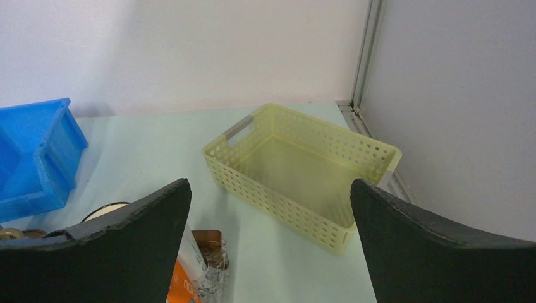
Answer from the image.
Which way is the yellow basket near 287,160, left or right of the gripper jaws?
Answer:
right
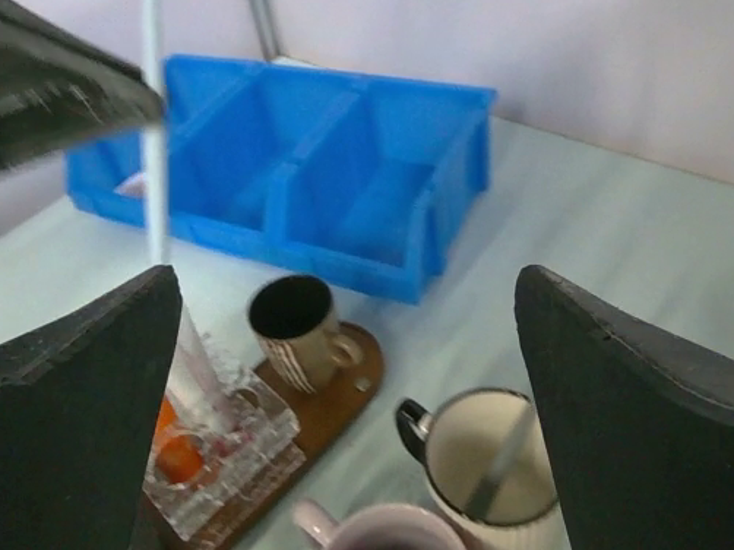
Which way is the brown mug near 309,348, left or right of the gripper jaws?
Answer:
left
